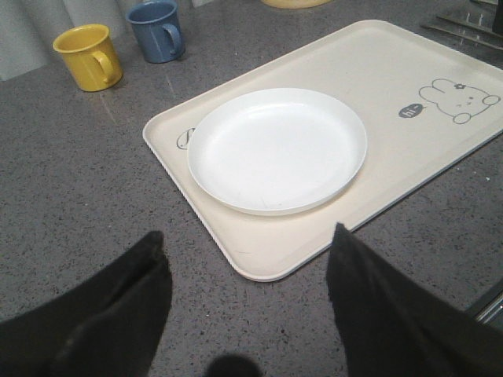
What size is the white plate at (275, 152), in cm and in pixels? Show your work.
Physical size ≈ 17.9 cm
Edge pixels: (188, 151), (365, 151)
Size in the image = 365 - 188 = 177 px
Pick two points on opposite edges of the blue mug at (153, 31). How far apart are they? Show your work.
Physical size ≈ 6.7 cm
Edge pixels: (135, 35), (179, 27)
Size in the image = sqrt((179 - 135)^2 + (35 - 27)^2) = 45 px
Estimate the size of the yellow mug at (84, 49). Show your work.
Physical size ≈ 9.3 cm
Edge pixels: (77, 27), (97, 90)
Size in the image = sqrt((97 - 77)^2 + (90 - 27)^2) = 66 px
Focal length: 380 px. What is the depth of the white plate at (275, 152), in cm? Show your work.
Depth = focal length * physical size / size in the image = 380 * 17.9 / 177 = 38.4 cm
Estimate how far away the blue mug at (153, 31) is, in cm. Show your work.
Depth = focal length * physical size / size in the image = 380 * 6.7 / 45 = 56.6 cm
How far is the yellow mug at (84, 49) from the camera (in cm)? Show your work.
Depth = focal length * physical size / size in the image = 380 * 9.3 / 66 = 53.5 cm
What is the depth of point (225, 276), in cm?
31.9
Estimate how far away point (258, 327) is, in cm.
28.6
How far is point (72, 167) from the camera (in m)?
0.44
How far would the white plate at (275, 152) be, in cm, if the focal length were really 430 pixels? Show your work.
Depth = focal length * physical size / size in the image = 430 * 17.9 / 177 = 43.5 cm
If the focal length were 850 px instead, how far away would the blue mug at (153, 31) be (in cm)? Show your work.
Depth = focal length * physical size / size in the image = 850 * 6.7 / 45 = 126.6 cm
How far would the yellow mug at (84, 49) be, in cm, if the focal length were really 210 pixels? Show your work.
Depth = focal length * physical size / size in the image = 210 * 9.3 / 66 = 29.6 cm
